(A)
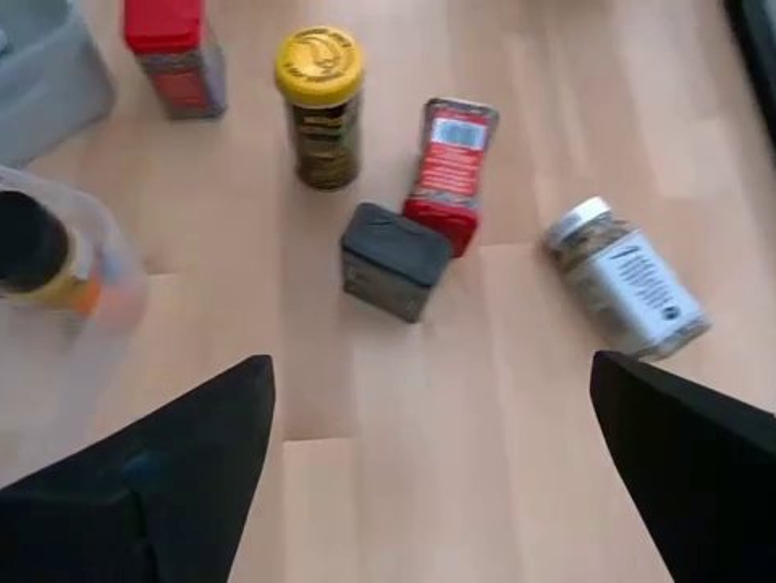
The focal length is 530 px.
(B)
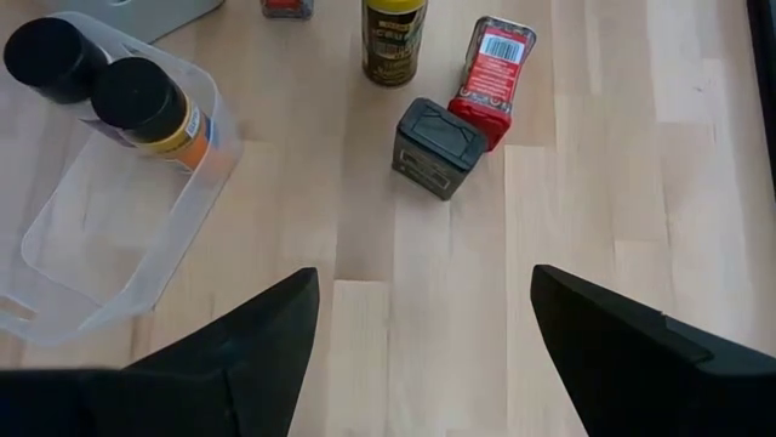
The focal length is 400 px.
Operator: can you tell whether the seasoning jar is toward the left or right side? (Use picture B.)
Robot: left
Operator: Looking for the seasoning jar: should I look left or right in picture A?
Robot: right
